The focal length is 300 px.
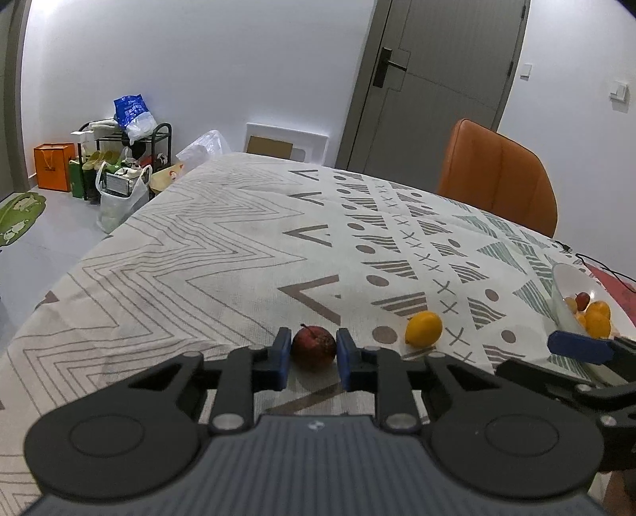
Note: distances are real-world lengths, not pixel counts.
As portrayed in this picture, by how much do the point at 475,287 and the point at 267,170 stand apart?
0.297 meters

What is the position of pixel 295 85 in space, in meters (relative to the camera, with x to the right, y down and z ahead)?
(-0.108, -0.944, 1.353)

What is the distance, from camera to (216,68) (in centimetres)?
128.2

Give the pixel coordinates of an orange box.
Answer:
(54, 167)

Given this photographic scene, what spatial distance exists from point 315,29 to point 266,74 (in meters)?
0.356

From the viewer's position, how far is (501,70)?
1183 mm

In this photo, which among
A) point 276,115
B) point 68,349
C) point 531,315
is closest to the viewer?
point 68,349

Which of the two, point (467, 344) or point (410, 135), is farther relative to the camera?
point (410, 135)

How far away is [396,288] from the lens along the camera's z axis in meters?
0.223

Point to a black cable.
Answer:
[604,266]

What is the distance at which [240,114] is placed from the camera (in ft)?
4.736

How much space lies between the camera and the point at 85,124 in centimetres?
126.6

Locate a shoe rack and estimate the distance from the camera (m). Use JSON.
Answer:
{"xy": [123, 159], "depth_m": 1.340}

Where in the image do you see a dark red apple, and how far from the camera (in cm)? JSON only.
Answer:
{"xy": [313, 348], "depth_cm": 13.8}

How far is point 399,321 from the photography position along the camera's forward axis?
0.664 feet

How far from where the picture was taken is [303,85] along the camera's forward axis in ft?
4.434

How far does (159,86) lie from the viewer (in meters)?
1.310

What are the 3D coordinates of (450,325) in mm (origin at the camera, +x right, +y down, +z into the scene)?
(105, 47, 211)

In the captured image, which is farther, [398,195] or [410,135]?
[410,135]

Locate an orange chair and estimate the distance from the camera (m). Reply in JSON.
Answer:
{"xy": [499, 179], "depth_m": 0.699}

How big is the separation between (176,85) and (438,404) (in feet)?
6.015

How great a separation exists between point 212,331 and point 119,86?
77.35 inches

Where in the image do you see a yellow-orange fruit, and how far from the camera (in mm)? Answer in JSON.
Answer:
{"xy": [423, 328], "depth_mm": 181}
